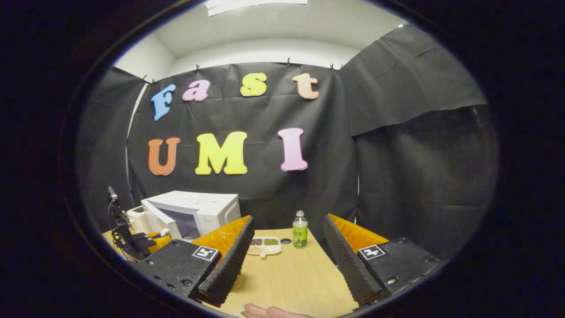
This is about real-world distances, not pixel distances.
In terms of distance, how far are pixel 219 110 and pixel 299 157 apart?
0.664m

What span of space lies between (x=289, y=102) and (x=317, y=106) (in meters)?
0.199

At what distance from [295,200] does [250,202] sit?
288mm

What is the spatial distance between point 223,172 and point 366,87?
1131 mm

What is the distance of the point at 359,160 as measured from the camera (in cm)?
87.6

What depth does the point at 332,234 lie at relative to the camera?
0.115 metres

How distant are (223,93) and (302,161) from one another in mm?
793

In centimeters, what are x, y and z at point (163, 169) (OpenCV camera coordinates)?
(-86.9, 6.2, 75.3)

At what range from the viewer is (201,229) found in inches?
15.55

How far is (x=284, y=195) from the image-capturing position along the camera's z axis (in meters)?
0.871

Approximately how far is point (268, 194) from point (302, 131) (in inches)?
19.56

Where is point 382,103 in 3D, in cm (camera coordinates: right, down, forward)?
(55.6, -37.3, 59.3)

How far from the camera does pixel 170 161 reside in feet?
2.534

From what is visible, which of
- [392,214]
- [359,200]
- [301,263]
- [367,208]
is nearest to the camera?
[301,263]

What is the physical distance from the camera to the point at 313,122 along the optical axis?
899 mm

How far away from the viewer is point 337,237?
0.099 metres

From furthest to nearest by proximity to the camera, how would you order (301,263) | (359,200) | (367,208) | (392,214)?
(359,200) → (367,208) → (392,214) → (301,263)

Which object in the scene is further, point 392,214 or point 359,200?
point 359,200

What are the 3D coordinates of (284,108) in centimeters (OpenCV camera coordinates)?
(0.7, -40.7, 90.4)

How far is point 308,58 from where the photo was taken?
98.9 cm

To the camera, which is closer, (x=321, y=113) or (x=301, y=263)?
(x=301, y=263)

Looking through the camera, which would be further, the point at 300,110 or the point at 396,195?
the point at 300,110

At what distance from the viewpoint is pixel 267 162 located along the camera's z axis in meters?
0.874
